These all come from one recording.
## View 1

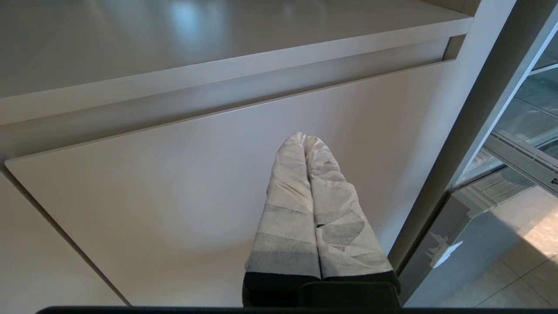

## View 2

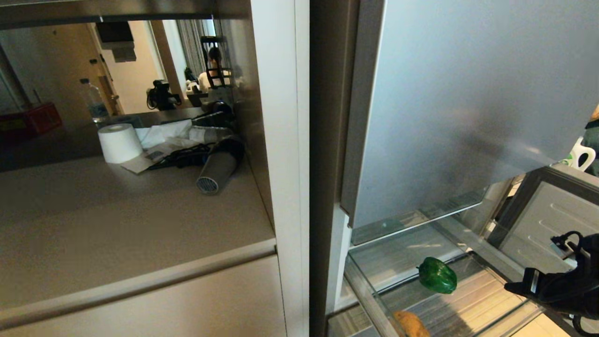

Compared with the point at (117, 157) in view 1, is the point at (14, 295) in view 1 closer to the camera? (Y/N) N
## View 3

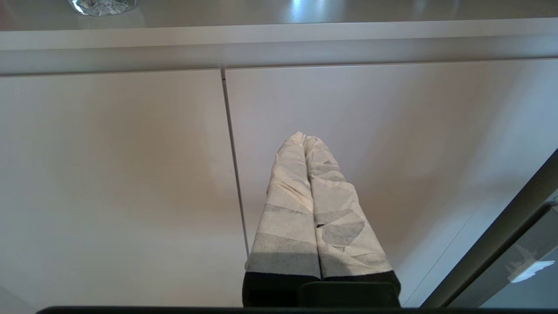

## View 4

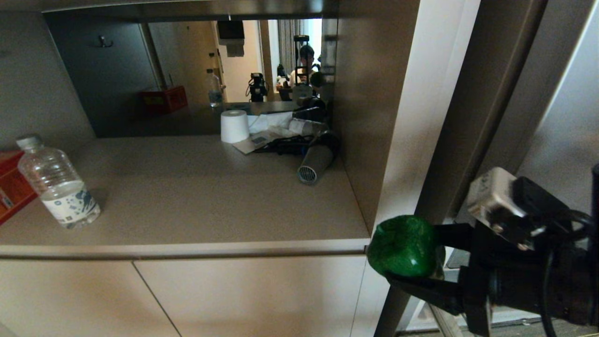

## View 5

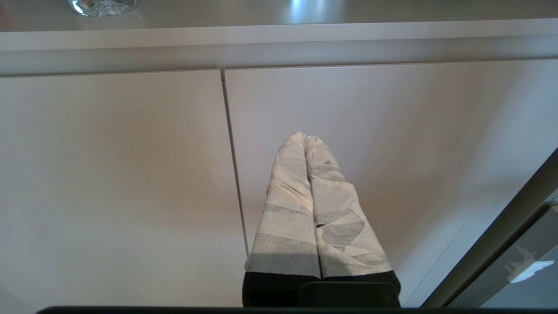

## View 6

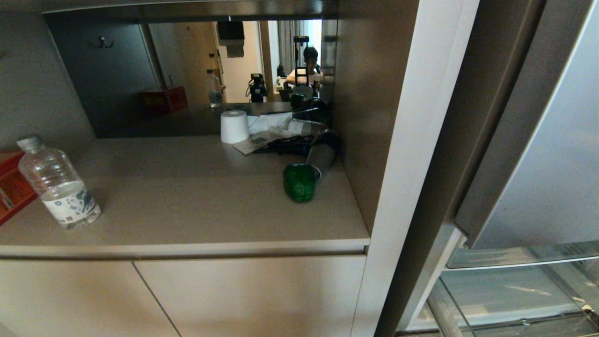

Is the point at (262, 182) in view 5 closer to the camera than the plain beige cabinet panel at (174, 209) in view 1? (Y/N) N
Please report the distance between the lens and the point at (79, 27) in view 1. 27.9 centimeters
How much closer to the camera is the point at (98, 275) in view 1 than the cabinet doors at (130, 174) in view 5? 7.9 centimeters
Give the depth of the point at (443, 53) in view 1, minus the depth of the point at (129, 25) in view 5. 6.9 centimeters
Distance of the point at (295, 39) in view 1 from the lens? 25.6 centimeters
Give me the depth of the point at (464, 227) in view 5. 63.0 centimeters
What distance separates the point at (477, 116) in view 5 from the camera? 40.8 centimeters
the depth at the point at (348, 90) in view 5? 35.2 centimeters
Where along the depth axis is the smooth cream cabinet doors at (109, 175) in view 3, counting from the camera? 39.4 centimeters
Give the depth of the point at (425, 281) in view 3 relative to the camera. 80.9 centimeters
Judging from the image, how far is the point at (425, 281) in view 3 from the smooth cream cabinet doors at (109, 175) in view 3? 83.8 centimeters
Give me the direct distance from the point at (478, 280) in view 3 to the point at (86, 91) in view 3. 92.9 centimeters
